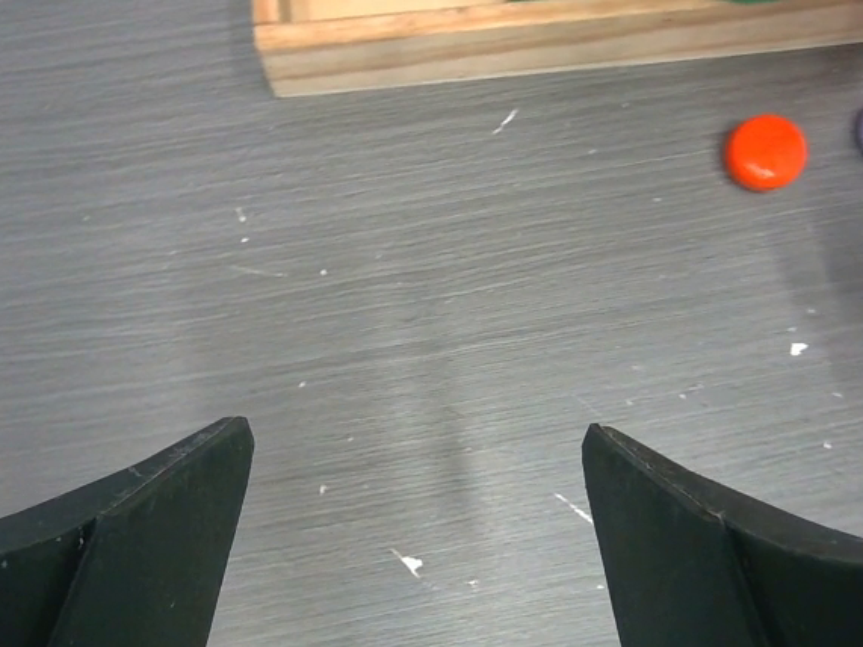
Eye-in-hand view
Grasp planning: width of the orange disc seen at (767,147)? 2.0 inches
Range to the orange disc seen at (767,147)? 14.8 inches
